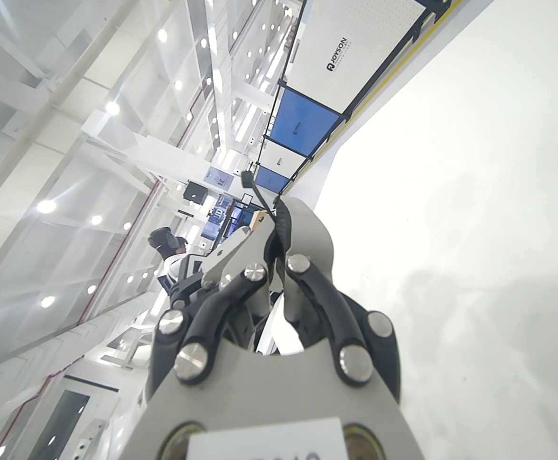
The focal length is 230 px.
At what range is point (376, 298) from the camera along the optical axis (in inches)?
10.23

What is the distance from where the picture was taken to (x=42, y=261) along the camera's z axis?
3.77 m

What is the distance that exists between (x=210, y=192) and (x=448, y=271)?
472.1 cm

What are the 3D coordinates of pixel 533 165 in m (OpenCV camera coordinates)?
(0.192, -0.049, 0.155)

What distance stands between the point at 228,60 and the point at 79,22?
301.6 centimetres

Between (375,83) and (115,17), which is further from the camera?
(115,17)

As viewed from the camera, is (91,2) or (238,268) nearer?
(238,268)

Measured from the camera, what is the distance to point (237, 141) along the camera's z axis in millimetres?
5745

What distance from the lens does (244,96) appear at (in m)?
5.43

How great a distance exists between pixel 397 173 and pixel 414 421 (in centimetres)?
28.2

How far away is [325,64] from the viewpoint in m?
2.27

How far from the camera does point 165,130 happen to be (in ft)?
15.26

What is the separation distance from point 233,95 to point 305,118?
336.1cm

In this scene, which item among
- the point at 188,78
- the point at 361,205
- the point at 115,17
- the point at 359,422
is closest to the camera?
the point at 359,422

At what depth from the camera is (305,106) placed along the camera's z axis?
2.92m

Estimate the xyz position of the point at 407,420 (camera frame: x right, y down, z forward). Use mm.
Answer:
(101, 147, 177)

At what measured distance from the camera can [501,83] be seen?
0.664 feet
